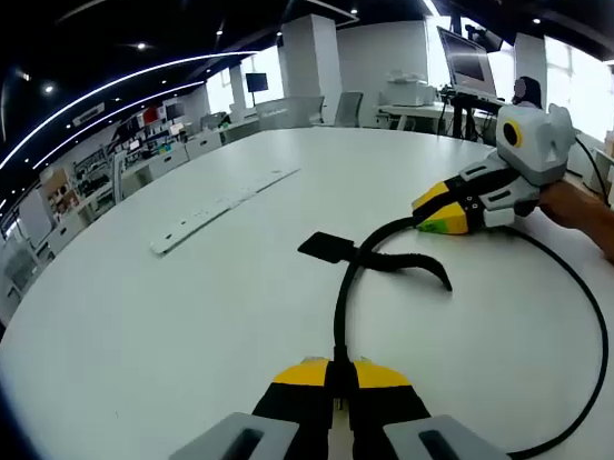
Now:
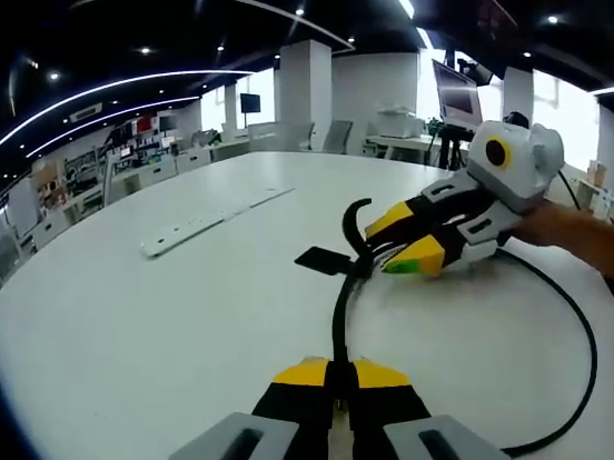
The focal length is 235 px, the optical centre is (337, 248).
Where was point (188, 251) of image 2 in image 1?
[195, 244]
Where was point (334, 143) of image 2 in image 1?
[346, 115]
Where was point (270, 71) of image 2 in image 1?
[274, 49]
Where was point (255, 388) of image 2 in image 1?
[257, 386]
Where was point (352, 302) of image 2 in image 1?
[353, 292]
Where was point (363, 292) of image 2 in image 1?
[366, 281]
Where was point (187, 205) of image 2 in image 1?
[195, 194]
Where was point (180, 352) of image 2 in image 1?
[189, 350]
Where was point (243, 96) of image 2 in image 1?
[248, 75]
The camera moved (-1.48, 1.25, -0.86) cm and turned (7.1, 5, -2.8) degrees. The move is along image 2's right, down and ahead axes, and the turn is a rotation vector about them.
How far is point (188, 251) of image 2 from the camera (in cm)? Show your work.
In image 1: (195, 244)
Lens distortion: too large to triangulate
Estimated depth ≈ 23.7 cm
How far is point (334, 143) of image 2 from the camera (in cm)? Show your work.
In image 1: (346, 115)
Lens distortion: too large to triangulate
Estimated depth ≈ 208.2 cm
